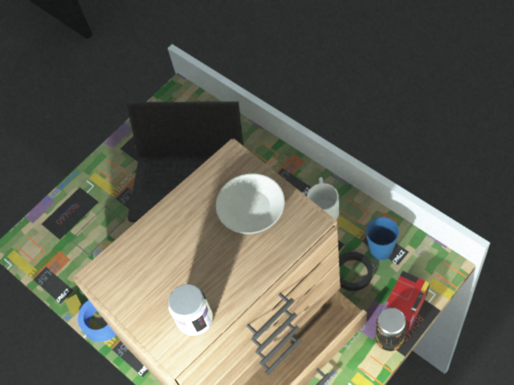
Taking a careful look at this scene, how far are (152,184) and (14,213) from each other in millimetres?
1351

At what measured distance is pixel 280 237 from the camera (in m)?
1.635

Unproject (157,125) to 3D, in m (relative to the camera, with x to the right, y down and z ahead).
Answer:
(-0.282, -0.189, 2.182)

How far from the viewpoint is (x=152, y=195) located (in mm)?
2198

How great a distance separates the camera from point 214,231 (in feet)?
5.446

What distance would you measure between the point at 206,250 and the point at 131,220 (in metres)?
0.584

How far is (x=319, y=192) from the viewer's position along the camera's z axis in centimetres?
210.6

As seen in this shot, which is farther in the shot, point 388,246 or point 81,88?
point 81,88

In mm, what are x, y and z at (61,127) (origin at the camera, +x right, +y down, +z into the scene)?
(-895, -296, 3540)

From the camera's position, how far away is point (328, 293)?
1866 millimetres

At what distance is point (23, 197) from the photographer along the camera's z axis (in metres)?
3.370

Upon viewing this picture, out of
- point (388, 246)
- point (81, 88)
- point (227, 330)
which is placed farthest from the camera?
point (81, 88)

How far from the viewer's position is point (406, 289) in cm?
191.1

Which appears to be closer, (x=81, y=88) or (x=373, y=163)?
(x=373, y=163)

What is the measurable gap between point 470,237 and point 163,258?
2.553 ft

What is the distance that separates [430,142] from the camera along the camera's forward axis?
3280mm

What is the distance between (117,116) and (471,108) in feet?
5.164
